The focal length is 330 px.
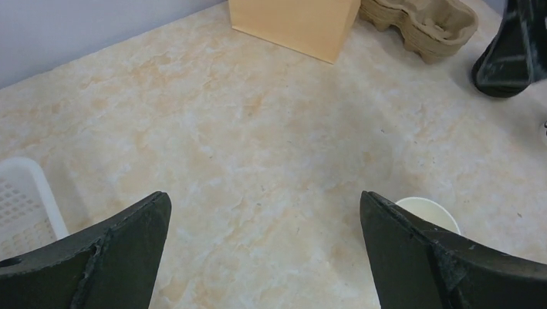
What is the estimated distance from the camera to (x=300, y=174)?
52.5 centimetres

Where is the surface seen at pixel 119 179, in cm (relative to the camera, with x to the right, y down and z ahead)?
(-24.1, 3.9, 51.2)

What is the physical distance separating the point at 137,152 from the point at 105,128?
0.249 feet

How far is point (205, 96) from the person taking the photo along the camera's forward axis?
582 millimetres

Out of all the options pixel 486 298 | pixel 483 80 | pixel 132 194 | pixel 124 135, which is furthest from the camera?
pixel 124 135

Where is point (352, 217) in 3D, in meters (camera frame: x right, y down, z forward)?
(0.118, 0.094, 0.498)

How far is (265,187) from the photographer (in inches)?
20.23

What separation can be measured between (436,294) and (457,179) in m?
0.510

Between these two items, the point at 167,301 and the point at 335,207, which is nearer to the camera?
the point at 167,301

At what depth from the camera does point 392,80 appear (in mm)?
608

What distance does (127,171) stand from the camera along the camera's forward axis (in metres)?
0.517

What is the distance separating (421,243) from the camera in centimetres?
9.1

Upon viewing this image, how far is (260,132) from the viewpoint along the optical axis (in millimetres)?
555

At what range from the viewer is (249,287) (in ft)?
1.484

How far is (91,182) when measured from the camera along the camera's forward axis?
1.667 feet

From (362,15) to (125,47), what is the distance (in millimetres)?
455

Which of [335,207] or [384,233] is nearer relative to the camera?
[384,233]

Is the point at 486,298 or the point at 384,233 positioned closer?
the point at 486,298

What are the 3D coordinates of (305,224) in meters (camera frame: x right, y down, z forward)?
(0.046, 0.103, 0.491)

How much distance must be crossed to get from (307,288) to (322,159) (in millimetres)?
197

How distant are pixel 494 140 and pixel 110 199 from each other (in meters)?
0.626

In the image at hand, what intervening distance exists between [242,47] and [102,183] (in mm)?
346

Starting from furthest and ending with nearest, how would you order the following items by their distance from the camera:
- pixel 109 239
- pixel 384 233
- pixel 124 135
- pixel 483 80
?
pixel 124 135, pixel 483 80, pixel 384 233, pixel 109 239
